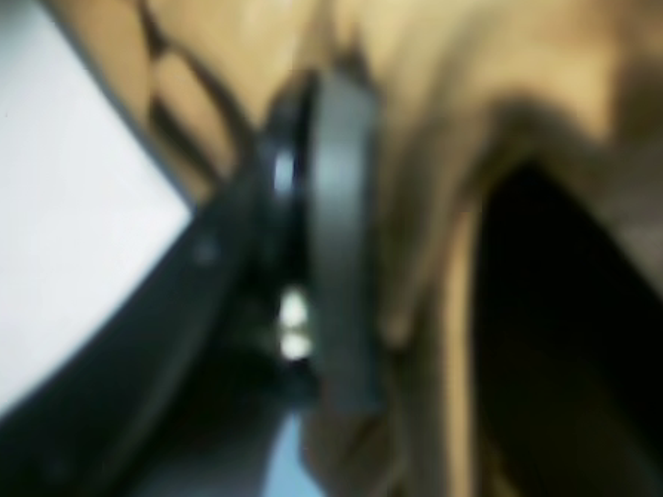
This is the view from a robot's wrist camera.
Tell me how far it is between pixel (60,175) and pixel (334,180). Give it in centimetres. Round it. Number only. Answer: 15
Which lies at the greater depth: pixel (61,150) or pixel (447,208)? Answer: pixel (61,150)
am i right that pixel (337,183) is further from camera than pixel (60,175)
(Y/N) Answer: N
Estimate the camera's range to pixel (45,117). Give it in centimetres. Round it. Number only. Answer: 22
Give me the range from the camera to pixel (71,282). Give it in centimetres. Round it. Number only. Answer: 23
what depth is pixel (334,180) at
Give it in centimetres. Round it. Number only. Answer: 9
